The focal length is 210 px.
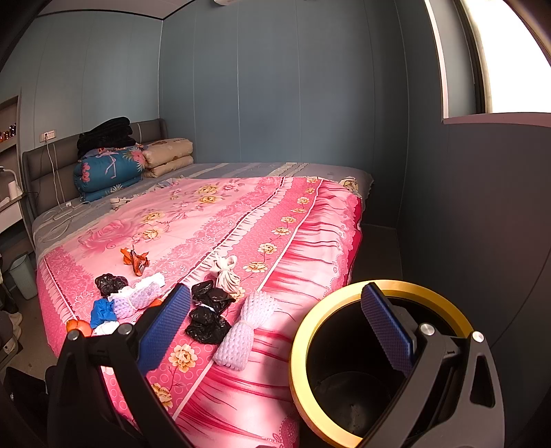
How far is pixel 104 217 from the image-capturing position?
2.827ft

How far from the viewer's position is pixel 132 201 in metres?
0.977

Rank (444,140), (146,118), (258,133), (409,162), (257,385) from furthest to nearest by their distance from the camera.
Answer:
(146,118), (258,133), (409,162), (444,140), (257,385)

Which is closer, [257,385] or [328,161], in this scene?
[257,385]

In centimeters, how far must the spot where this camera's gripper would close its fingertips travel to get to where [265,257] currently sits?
39.3

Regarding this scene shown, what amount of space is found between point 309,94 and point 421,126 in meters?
0.932

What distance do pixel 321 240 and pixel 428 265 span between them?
0.557 meters

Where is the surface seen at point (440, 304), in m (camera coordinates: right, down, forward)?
(0.264, 0.130, 0.247)

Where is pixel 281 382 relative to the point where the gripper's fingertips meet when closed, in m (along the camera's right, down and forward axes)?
(0.005, 0.187, 0.108)

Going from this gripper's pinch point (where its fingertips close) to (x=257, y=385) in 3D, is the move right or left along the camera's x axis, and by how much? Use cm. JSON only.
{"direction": "left", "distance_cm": 2.9}

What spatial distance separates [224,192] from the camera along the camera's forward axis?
1.028m

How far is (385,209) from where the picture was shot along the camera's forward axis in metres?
1.612

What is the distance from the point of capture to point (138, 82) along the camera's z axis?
175.5 cm

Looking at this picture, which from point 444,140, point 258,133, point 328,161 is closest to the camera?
point 444,140

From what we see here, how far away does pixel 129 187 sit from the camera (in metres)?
1.467

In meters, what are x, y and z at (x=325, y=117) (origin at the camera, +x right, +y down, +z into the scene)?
(0.388, -0.850, 1.519)

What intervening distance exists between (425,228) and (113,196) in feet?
6.709

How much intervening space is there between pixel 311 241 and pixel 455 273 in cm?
47.0

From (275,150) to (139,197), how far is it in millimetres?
1216

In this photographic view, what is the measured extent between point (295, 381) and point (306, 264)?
1.043 ft

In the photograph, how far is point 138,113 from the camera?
1931 mm

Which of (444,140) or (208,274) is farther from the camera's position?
(444,140)

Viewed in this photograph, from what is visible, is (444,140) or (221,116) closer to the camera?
(444,140)

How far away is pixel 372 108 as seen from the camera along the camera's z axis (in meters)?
1.331

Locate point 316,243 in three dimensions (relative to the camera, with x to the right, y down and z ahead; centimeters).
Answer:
(10.5, 5.3, 56.0)

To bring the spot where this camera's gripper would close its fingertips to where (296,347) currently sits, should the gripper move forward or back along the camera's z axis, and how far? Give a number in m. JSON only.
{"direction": "forward", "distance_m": 0.090}

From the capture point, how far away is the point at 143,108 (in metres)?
1.965
